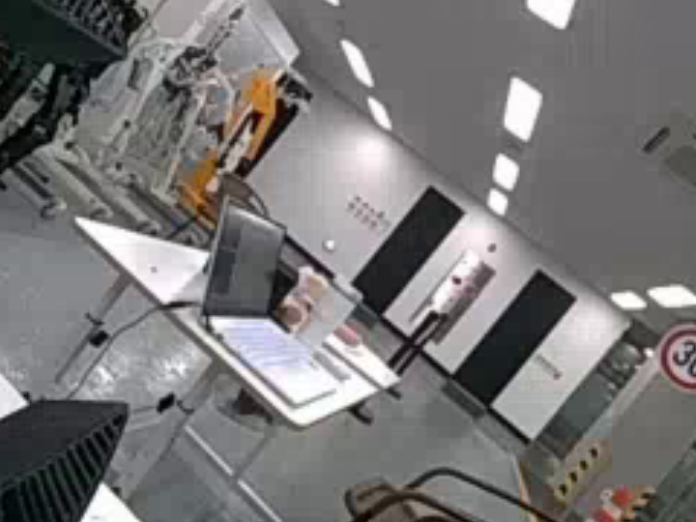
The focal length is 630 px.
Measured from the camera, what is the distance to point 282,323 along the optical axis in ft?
5.341

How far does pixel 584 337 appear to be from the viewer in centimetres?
846.7

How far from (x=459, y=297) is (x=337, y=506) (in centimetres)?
565.9

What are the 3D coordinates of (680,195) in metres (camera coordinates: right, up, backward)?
(2.487, 0.491, -4.650)

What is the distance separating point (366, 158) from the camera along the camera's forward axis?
8293mm

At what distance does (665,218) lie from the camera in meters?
5.217

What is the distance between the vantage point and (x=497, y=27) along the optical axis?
425.5 centimetres

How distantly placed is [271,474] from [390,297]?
5.640 meters

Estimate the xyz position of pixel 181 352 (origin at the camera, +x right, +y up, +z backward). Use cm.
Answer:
(-85.6, -46.6, -327.1)

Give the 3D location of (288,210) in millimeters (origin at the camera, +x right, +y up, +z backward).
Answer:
(-778, 674, -8260)

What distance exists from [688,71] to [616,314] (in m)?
5.852

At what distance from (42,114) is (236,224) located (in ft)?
8.147

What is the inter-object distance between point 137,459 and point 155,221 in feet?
12.597

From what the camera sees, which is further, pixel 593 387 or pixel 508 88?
pixel 593 387

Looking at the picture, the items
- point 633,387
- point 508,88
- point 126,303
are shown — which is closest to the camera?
point 126,303

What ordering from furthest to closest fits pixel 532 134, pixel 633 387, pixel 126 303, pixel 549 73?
pixel 633 387
pixel 532 134
pixel 549 73
pixel 126 303

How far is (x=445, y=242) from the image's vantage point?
8343 millimetres

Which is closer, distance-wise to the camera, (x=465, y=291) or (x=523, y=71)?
(x=523, y=71)

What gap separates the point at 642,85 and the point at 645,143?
0.711 metres

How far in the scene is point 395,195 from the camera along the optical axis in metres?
8.301

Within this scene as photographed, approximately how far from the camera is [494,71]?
16.235 feet

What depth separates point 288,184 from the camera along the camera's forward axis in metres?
8.246
